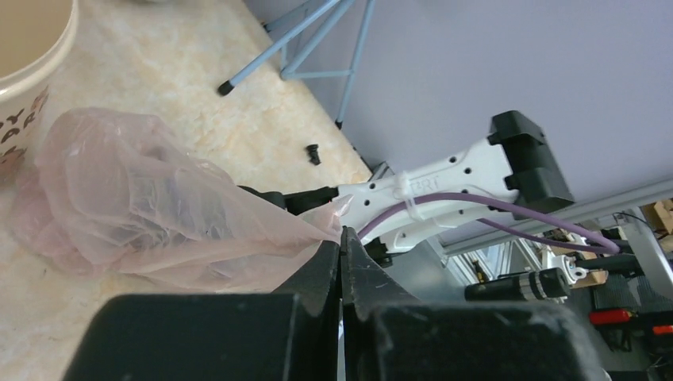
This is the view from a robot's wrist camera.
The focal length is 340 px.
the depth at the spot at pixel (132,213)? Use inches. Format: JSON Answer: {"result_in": 13.4}
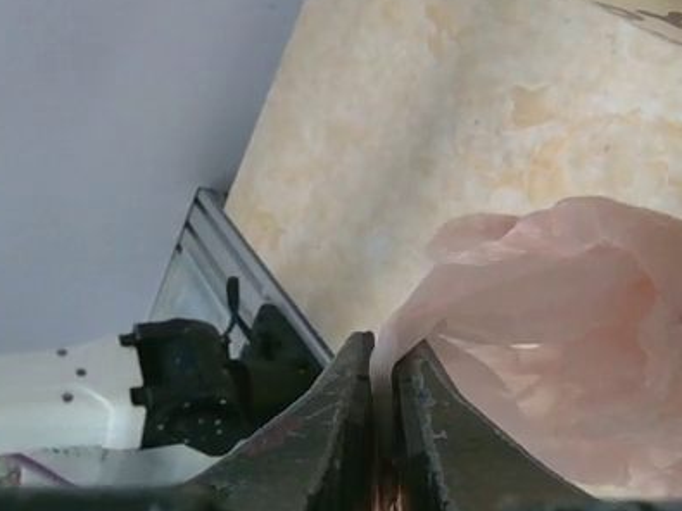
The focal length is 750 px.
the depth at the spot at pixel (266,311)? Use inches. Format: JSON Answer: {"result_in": 26.4}
